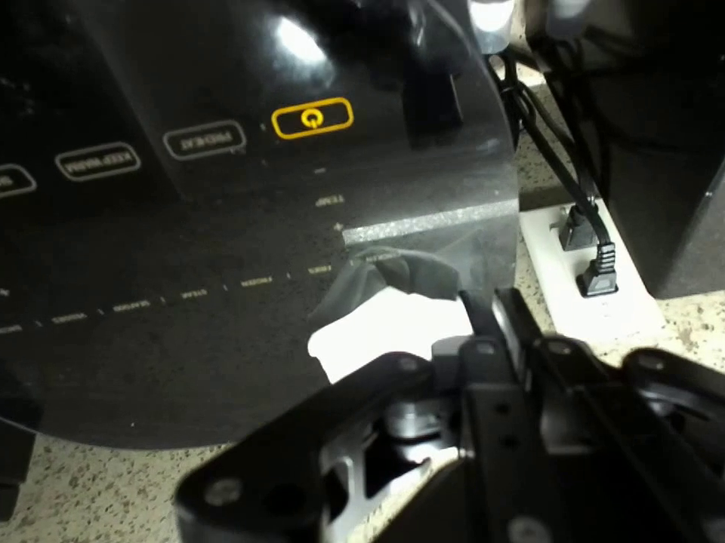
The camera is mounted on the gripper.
Q: From the camera, how far is point [68, 354]? Give it in centimetres.
A: 24.4 cm
Q: From the camera, how far is point [178, 397]? Give it in centimetres.
A: 27.8 cm
Q: From the camera, how far is point [183, 301]? Give it in centimetres.
A: 22.4 cm
